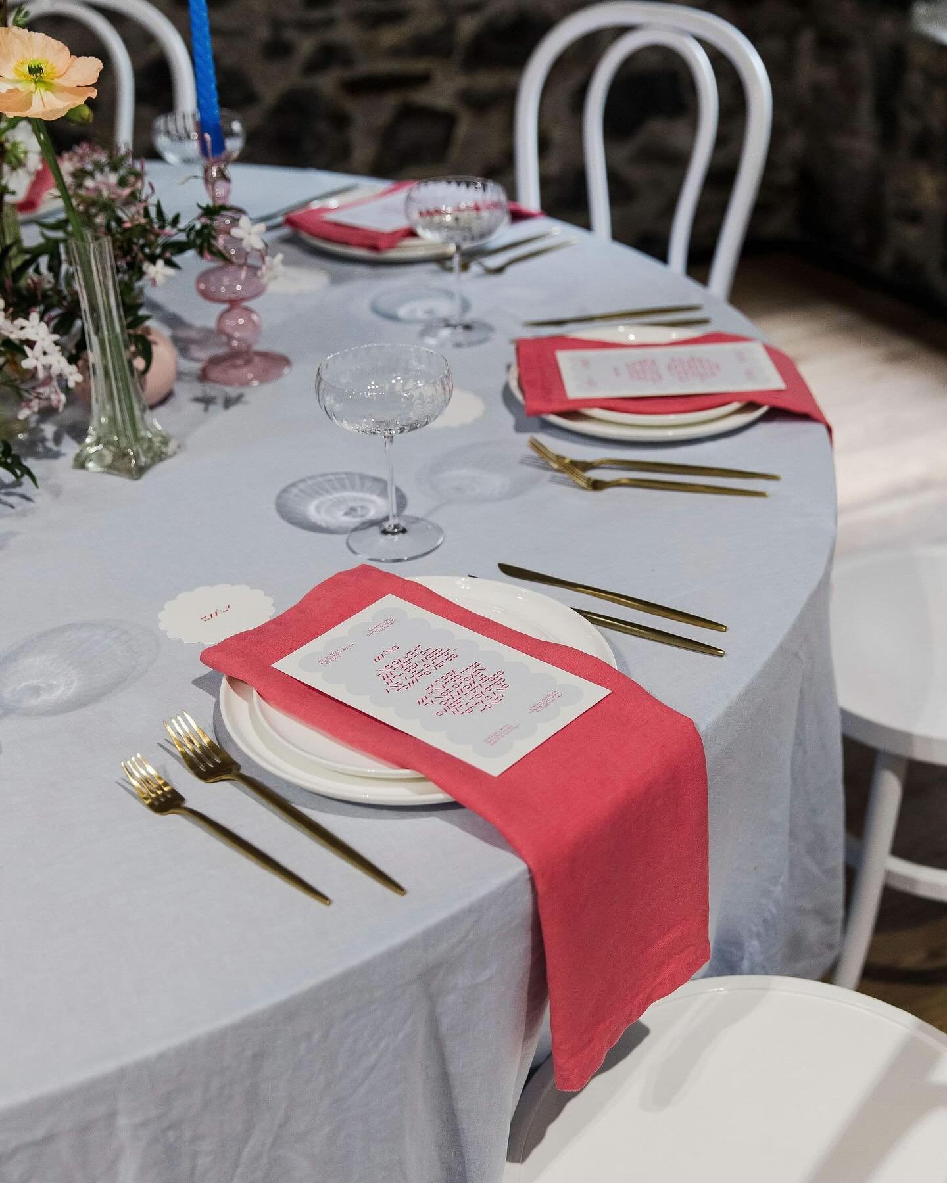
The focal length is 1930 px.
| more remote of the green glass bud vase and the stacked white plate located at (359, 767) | green glass bud vase |
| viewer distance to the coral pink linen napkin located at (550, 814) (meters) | 1.2 |
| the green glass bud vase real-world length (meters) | 0.2 |
